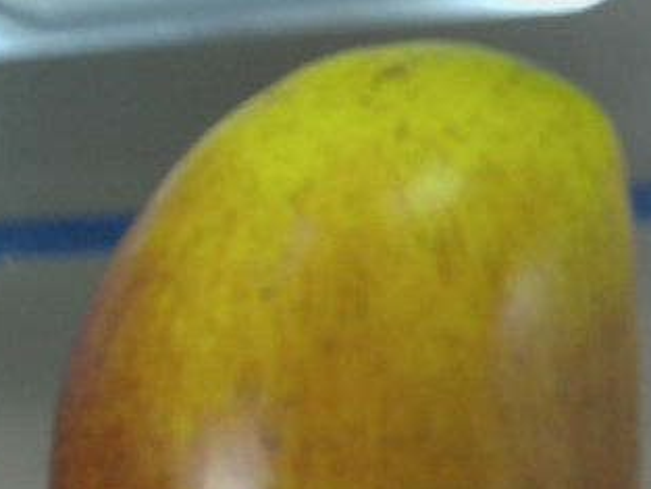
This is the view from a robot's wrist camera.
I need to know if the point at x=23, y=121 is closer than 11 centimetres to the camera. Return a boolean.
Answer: False
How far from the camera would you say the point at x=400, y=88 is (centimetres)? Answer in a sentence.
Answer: The distance between the lens and the point at x=400, y=88 is 13.5 centimetres.
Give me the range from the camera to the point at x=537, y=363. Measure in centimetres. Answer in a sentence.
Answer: Relative to the camera, the point at x=537, y=363 sits at a depth of 12.2 centimetres.
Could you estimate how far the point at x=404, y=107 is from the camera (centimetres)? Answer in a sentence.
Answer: The camera is separated from the point at x=404, y=107 by 13.1 centimetres.
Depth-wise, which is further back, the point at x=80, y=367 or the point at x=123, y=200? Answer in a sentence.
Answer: Of the point at x=80, y=367 and the point at x=123, y=200, the more distant from the viewpoint is the point at x=123, y=200.
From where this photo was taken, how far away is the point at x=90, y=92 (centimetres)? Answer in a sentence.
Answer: The point at x=90, y=92 sits 23.6 centimetres from the camera.
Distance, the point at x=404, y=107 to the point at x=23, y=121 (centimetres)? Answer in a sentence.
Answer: The real-world distance between the point at x=404, y=107 and the point at x=23, y=121 is approximately 13.8 centimetres.
